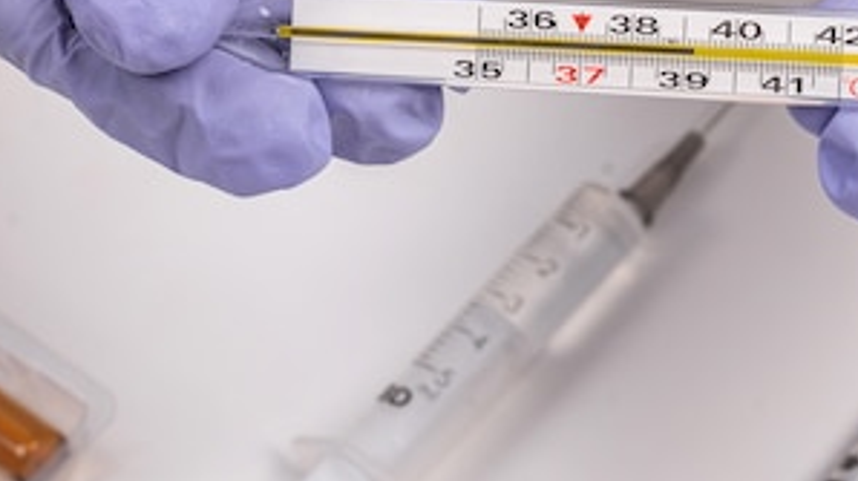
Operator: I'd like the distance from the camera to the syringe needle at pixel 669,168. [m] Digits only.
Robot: 0.510
